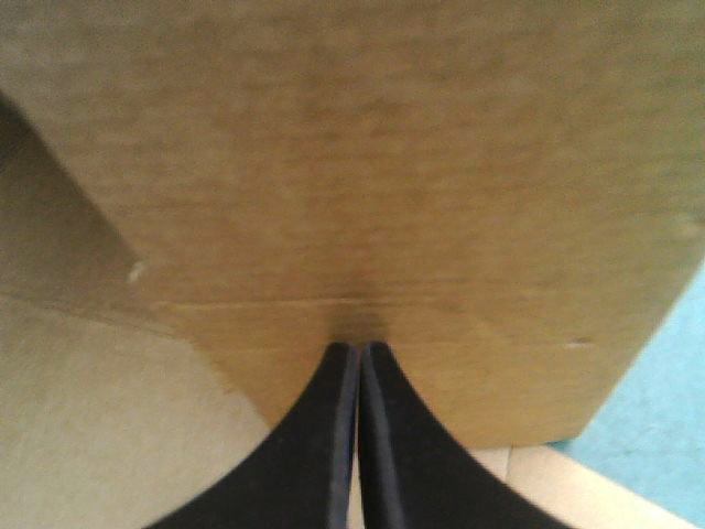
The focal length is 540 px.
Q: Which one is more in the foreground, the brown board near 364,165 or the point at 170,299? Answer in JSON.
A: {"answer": "brown board near 364,165"}
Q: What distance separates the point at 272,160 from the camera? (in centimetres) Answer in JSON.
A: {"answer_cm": 8.3}
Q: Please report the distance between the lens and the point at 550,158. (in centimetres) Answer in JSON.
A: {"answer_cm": 8.2}
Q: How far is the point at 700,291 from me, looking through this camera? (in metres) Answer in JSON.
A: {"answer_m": 0.213}
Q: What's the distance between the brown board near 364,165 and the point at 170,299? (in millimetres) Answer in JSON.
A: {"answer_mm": 55}
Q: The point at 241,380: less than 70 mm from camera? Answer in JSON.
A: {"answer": false}
